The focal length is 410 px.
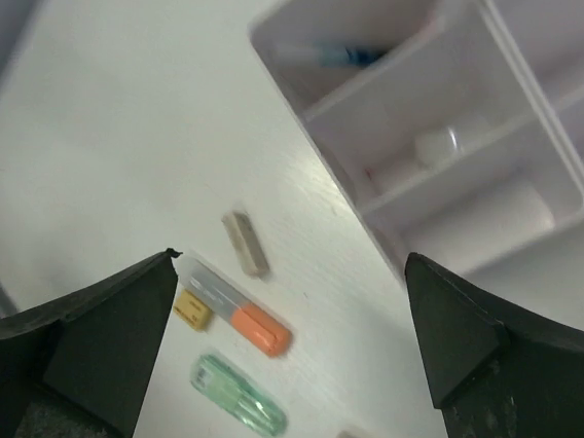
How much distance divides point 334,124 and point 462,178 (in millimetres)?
76

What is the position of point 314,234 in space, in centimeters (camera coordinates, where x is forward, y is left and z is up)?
(30.9, -1.7, -1.2)

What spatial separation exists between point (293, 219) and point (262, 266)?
0.144 ft

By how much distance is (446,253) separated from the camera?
0.26 m

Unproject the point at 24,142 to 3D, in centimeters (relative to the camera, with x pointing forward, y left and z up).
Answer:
(49.7, 32.7, 9.4)

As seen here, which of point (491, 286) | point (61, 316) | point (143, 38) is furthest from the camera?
point (143, 38)

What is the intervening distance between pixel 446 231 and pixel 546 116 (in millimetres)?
108

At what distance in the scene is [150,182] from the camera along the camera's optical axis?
39.2 cm

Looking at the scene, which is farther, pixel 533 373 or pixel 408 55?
pixel 408 55

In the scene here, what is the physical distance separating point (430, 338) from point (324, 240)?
186mm

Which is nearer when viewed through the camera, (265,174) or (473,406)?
(473,406)

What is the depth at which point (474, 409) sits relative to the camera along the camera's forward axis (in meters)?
0.09

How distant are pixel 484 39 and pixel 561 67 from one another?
4.38 inches

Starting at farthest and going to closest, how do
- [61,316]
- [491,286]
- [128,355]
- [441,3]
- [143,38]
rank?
[143,38]
[491,286]
[441,3]
[128,355]
[61,316]

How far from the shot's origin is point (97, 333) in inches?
3.81

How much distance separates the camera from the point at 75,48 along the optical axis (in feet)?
1.57

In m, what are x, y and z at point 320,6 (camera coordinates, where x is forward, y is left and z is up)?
(0.194, -0.014, 0.104)

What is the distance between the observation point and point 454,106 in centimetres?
24.4

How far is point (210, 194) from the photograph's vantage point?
1.176ft

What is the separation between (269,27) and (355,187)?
94mm

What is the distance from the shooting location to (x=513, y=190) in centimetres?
24.8

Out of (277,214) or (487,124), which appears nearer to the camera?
(487,124)

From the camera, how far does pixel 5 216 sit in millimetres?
494
